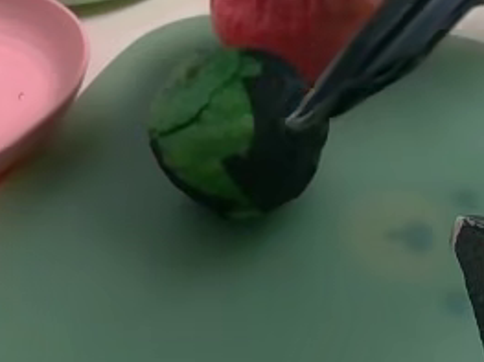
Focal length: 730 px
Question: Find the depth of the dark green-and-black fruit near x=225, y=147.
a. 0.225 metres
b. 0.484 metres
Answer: a. 0.225 metres

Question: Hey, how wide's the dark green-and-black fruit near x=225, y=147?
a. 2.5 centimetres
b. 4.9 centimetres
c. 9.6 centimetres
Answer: b. 4.9 centimetres

